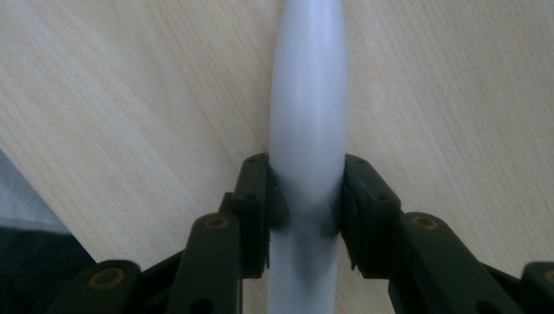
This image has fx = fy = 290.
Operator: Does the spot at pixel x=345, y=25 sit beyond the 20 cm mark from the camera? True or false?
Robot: false
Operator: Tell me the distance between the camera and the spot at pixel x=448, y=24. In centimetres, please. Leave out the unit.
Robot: 10.2
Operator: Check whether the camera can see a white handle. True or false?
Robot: true
